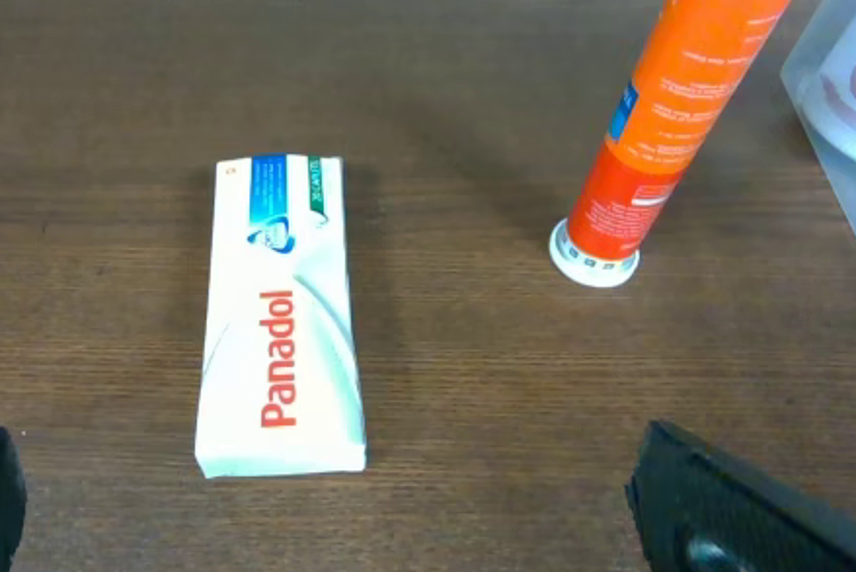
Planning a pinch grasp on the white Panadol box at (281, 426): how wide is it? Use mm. 49 mm
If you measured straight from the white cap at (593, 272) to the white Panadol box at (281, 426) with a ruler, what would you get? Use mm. 139 mm
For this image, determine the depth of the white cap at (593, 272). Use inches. 9.8 in
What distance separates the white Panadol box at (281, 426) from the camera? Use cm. 19.1 cm
